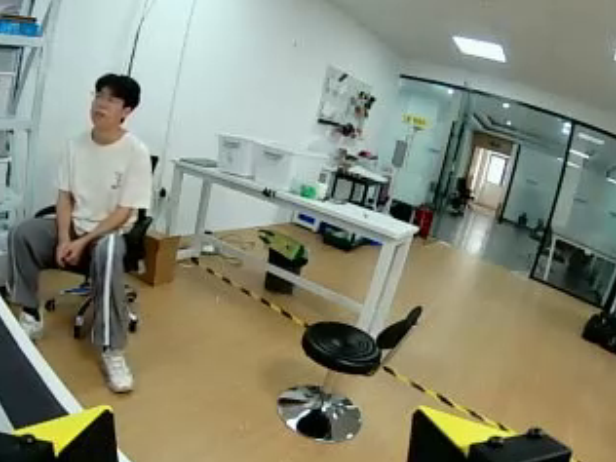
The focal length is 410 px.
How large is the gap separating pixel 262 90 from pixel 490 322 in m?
2.954

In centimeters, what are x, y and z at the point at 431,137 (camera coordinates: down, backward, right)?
(-145.5, -606.3, 193.2)

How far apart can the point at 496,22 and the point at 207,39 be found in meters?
2.969

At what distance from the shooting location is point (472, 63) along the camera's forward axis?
213.19 inches

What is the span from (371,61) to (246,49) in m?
2.531

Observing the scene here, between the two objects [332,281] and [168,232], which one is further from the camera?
[332,281]

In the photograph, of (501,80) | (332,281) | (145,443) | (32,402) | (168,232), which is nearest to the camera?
(32,402)

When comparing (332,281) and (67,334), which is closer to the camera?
(67,334)

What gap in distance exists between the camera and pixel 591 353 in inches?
120.15

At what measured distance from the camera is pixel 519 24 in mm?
3458

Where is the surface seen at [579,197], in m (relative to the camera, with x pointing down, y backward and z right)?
(-0.579, -5.196, 4.119)

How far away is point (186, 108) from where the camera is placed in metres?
3.079

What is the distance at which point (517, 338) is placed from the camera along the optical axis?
303.7 centimetres

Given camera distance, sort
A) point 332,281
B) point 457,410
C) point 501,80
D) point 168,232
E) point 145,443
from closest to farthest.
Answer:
1. point 145,443
2. point 457,410
3. point 168,232
4. point 332,281
5. point 501,80

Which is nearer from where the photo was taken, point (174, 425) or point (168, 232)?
point (174, 425)

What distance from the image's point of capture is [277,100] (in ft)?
13.110

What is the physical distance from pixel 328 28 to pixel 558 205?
4.122 metres

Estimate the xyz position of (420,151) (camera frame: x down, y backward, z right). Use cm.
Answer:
(-125.2, -617.2, 175.9)

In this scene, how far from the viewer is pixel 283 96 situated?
4068mm

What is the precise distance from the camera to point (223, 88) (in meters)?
3.353

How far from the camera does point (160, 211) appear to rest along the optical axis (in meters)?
3.131

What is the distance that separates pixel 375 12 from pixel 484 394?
4.231 meters

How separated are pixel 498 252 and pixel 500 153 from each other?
1.511 metres
